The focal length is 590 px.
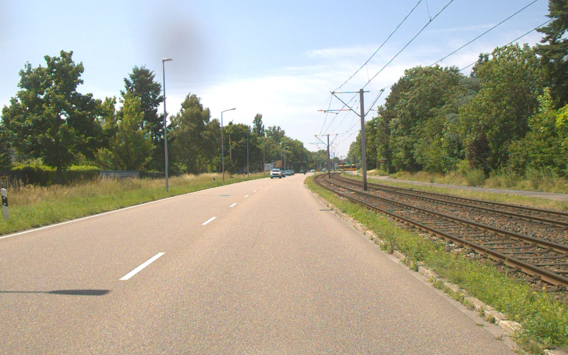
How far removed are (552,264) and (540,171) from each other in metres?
30.1

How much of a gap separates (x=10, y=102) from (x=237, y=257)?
35.9m

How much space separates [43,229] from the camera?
16502 mm

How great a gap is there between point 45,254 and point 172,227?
19.0 feet

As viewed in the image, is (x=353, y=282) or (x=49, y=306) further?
(x=353, y=282)

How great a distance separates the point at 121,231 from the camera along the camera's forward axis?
15.8 meters

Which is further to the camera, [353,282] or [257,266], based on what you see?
[257,266]

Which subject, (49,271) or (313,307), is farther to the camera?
(49,271)

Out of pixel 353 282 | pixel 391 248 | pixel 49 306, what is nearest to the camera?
pixel 49 306

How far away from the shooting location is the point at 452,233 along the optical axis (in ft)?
49.6

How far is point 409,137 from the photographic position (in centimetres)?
7916

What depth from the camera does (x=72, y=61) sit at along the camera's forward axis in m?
44.3

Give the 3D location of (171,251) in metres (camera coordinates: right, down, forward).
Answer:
(-2.19, 1.38, 11.52)

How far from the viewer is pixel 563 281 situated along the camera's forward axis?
8.10 metres

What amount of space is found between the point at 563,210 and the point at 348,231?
8.63m

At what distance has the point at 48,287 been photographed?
7.95 meters

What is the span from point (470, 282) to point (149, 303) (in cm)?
404

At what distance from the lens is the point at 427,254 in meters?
9.90

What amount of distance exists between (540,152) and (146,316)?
1439 inches

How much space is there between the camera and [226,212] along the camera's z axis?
905 inches

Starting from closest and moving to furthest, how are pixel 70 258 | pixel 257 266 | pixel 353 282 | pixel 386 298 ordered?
1. pixel 386 298
2. pixel 353 282
3. pixel 257 266
4. pixel 70 258

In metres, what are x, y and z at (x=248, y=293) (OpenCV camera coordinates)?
(-0.46, 1.42, 7.59)

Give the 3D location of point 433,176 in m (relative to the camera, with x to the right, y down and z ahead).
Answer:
(16.93, -0.10, 66.54)
